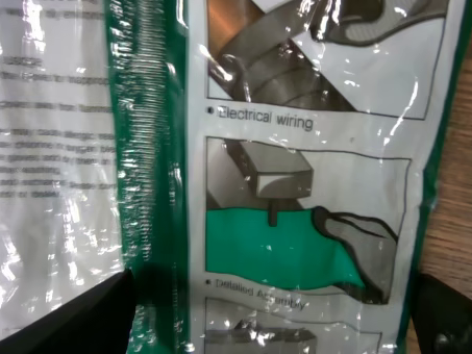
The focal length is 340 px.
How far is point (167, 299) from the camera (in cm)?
9.4
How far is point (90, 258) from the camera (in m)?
0.097
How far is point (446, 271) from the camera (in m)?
0.095
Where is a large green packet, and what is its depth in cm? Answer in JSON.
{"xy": [284, 77], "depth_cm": 7.7}
